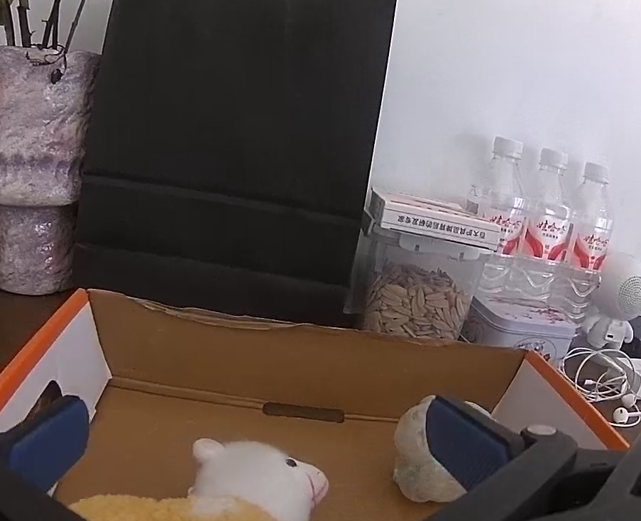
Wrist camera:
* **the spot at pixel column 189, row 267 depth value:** 469 mm
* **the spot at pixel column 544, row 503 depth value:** 81 mm
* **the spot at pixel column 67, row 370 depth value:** 277 mm
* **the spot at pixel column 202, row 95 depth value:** 436 mm
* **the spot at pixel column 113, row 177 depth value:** 444 mm
